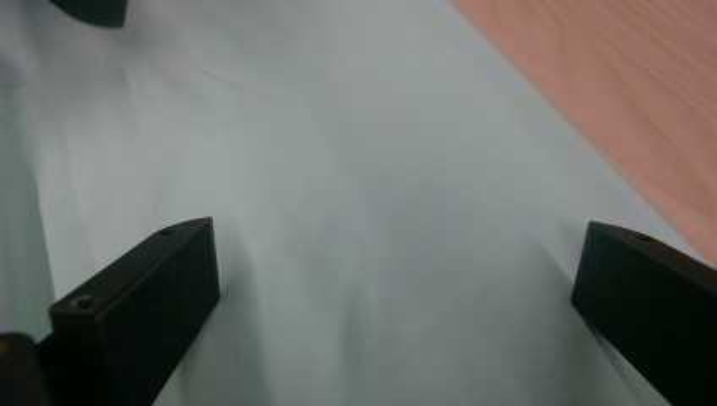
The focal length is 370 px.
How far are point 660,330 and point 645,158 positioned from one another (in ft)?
0.24

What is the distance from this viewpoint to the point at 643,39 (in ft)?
0.46

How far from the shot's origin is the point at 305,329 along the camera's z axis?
0.299 feet

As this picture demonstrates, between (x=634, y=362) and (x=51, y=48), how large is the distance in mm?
202

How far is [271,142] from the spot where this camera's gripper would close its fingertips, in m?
0.04

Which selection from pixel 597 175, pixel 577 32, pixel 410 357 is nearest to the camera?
pixel 410 357

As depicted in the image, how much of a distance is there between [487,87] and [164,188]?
0.11 meters

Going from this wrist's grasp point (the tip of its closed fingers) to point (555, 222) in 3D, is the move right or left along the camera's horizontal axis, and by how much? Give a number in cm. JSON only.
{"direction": "right", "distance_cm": 4.7}

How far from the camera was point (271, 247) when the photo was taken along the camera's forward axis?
10.1 centimetres

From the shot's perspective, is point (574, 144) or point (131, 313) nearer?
point (131, 313)

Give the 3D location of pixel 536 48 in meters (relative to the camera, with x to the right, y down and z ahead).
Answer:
(0.067, -0.058, 0.137)

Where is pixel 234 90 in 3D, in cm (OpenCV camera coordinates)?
(-4.3, -3.9, 12.8)

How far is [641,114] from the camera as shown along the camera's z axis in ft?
0.40

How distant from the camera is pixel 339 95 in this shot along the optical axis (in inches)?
4.98

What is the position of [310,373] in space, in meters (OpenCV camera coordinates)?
(-0.011, 0.040, 0.086)

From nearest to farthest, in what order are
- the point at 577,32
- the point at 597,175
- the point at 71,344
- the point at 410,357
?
the point at 71,344 → the point at 410,357 → the point at 597,175 → the point at 577,32

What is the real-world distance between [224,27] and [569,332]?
0.506ft

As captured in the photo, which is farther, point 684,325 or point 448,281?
point 448,281

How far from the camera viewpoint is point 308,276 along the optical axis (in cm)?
9.7

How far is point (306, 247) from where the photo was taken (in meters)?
0.10

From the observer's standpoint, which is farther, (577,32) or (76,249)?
(577,32)

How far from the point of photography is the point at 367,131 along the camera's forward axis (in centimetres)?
11.9

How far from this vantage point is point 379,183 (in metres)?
0.11

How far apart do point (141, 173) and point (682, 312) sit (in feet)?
0.44

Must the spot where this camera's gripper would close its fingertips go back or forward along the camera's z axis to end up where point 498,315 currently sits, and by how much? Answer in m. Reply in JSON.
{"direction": "back", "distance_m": 0.020}

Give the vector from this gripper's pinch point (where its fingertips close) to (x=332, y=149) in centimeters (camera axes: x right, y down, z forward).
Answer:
(-1.7, -2.3, 0.4)
